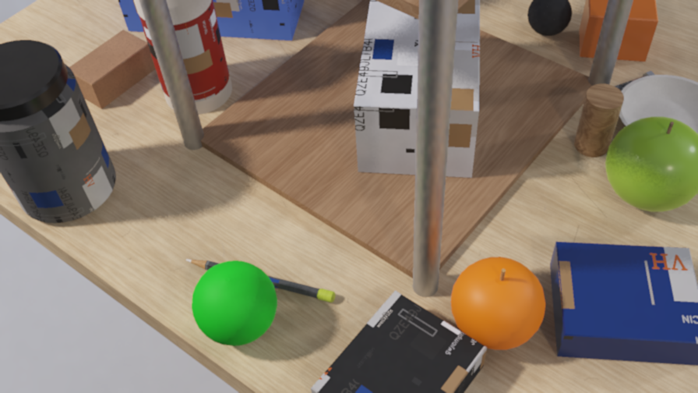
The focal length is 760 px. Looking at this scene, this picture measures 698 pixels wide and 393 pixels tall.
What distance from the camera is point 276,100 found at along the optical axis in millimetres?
668

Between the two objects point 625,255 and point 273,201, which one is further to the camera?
point 273,201

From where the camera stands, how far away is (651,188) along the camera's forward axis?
539mm

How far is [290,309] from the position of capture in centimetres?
54.1

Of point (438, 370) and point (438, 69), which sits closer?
point (438, 69)

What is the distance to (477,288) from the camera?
1.583 feet

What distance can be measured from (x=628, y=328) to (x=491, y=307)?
0.295 ft

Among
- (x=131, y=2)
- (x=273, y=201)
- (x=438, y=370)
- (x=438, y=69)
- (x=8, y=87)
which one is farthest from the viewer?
(x=131, y=2)

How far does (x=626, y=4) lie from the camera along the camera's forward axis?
590 millimetres

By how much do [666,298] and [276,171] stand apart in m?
0.302

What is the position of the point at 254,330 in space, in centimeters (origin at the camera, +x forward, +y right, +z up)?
(49.5, -6.1, -8.6)

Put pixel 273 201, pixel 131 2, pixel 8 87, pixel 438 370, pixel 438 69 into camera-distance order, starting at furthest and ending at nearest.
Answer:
pixel 131 2, pixel 273 201, pixel 8 87, pixel 438 370, pixel 438 69

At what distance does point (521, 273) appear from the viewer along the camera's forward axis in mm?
487

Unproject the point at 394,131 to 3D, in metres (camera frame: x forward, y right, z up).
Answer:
(0.569, 0.034, 0.048)

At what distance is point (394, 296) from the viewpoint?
512 mm

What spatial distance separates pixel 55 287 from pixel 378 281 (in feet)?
3.959

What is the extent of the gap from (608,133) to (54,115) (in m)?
0.412

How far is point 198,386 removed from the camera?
55.82 inches

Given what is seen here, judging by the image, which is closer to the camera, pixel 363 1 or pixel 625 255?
pixel 625 255

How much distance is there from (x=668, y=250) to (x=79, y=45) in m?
0.559

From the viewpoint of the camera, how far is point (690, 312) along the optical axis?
0.490 meters

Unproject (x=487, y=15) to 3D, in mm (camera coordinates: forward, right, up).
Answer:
(740, 134, 174)

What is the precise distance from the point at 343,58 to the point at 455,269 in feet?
0.801
